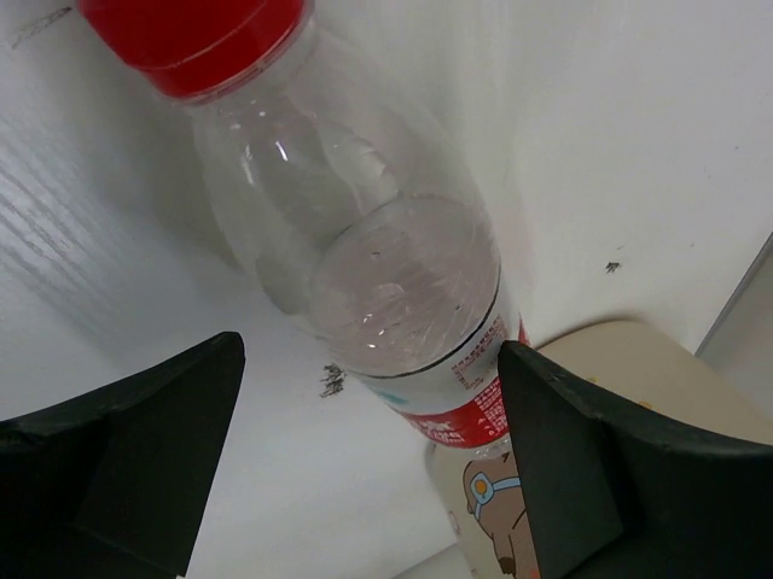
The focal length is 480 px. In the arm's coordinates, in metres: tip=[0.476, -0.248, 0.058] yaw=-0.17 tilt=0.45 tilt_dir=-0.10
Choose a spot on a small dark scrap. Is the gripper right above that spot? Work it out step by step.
Small dark scrap: at (333, 379)
Where the gripper would land: (367, 346)
Offset right in the picture: about -0.003 m
Offset up in the picture: about -0.078 m
Picture right, in the arm's axes = (cos(yaw), sin(yaw)) = (cos(-0.17), sin(-0.17)) = (0.986, -0.169)
Picture up, in the arm's axes = (-sin(yaw), cos(yaw)) = (0.169, 0.986)
Move = offset right * picture right + offset up * picture up = -0.003 * (0.986, -0.169) + (-0.078) * (0.169, 0.986) = (-0.016, -0.076) m
Goal = tip + move = (0.476, -0.248) + (-0.016, -0.076) = (0.460, -0.324) m
Length of the move = sqrt((-0.016)^2 + (-0.076)^2) = 0.078 m
Lined up (within 0.02 m)? 0.078 >= 0.02, so no
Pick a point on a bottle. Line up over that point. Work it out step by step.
Bottle: at (344, 199)
Where the gripper would land: (367, 346)
Offset right in the picture: about -0.004 m
Offset up in the picture: about 0.061 m
Picture right, in the arm's axes = (cos(yaw), sin(yaw)) = (cos(-0.17), sin(-0.17)) = (0.986, -0.169)
Picture up, in the arm's axes = (-sin(yaw), cos(yaw)) = (0.169, 0.986)
Move = offset right * picture right + offset up * picture up = -0.004 * (0.986, -0.169) + 0.061 * (0.169, 0.986) = (0.006, 0.061) m
Goal = tip + move = (0.476, -0.248) + (0.006, 0.061) = (0.482, -0.187) m
Length of the move = sqrt(0.006^2 + 0.061^2) = 0.061 m
Lined up to begin with (within 0.02 m)? 0.061 >= 0.02, so no
